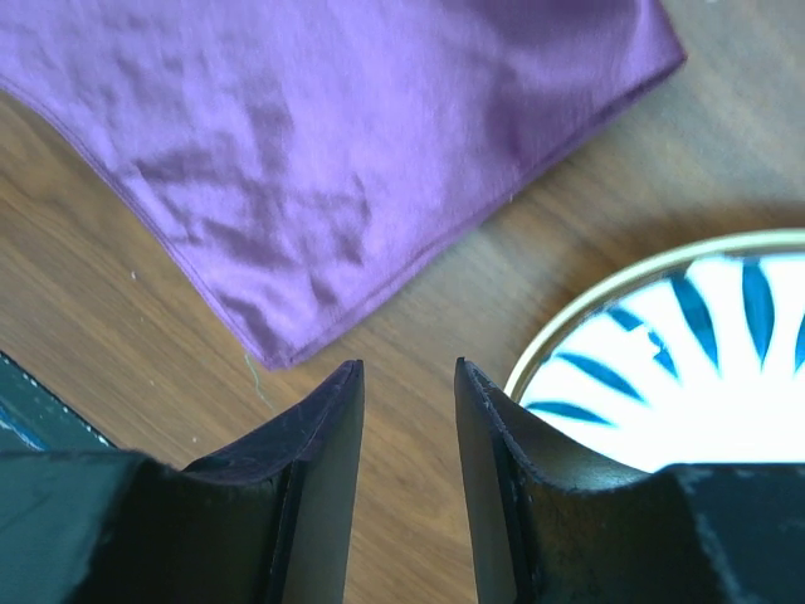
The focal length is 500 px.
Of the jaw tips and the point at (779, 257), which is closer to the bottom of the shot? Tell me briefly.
The jaw tips are closer to the bottom edge than the point at (779, 257).
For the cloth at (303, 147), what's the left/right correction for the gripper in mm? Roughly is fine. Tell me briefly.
Probably 49 mm left.
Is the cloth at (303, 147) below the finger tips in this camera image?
No.
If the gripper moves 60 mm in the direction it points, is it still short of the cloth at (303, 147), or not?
Yes
